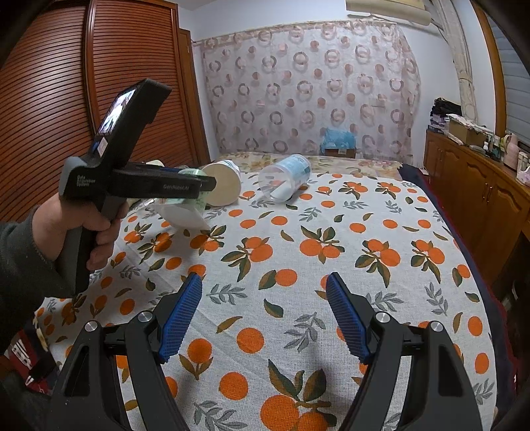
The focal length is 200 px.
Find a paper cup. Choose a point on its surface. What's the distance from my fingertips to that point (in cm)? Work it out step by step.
Where the fingertips would meet: pixel (265, 279), depth ≈ 12.9 cm
Paper cup: pixel (225, 171), depth ≈ 29.8 cm
Forward = object depth - fingertip depth = 29.8 - 12.9 = 16.9 cm
Right of the fingertips ≈ -5.9 cm
Down from the fingertips ≈ -11.5 cm
Distance = √(forward² + right² + down²) = √(16.9² + (-5.9)² + (-11.5)²) = 21.3 cm
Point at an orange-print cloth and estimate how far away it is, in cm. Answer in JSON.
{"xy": [264, 358], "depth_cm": 12.3}
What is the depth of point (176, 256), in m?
0.23
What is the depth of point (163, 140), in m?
1.09
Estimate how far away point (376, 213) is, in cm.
25.5
